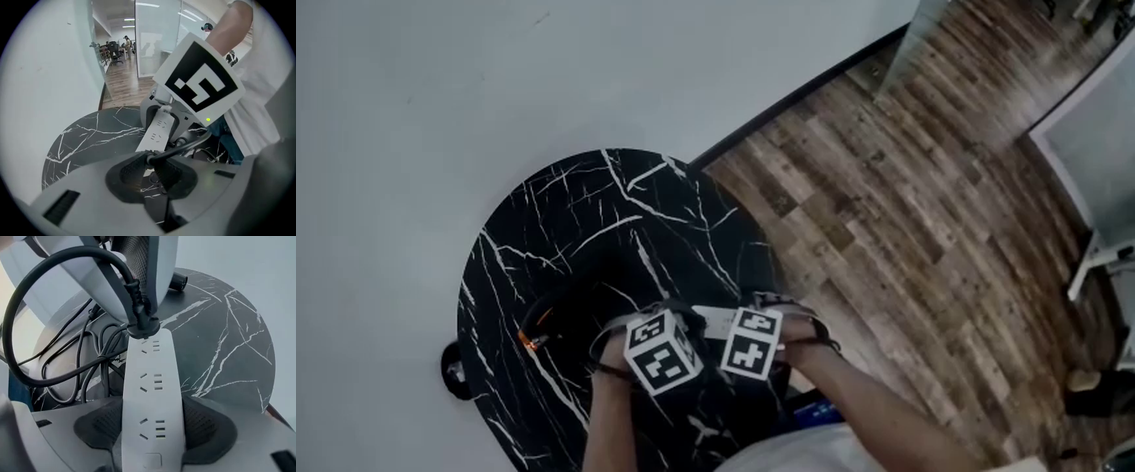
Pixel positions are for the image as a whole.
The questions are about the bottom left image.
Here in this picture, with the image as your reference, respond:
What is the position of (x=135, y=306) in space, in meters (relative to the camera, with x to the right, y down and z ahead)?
(-0.010, -0.038, 0.069)

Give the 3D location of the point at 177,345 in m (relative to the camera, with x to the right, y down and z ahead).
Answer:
(0.047, -0.014, 0.144)

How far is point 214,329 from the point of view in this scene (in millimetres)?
151

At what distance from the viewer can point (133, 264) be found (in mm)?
63

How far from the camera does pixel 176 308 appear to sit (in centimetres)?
19.3

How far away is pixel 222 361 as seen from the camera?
0.12 meters

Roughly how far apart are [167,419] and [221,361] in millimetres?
116

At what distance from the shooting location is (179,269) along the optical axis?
0.38 metres

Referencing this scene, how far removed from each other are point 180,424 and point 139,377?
60mm

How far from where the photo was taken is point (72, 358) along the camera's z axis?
163 mm

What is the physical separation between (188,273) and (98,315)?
443mm

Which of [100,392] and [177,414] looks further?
[100,392]

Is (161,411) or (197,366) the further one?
(197,366)

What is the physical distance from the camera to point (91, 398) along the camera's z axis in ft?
0.39

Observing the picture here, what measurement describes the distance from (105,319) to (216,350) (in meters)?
0.24

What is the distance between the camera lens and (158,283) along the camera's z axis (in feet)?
0.20

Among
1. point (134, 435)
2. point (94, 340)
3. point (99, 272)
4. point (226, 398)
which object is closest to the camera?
point (99, 272)

